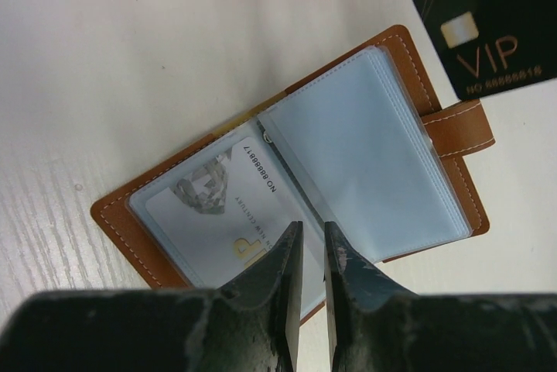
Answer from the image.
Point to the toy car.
I don't see a toy car.

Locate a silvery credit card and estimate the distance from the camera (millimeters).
<210, 210>, 143 mm

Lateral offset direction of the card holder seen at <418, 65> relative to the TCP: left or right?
right

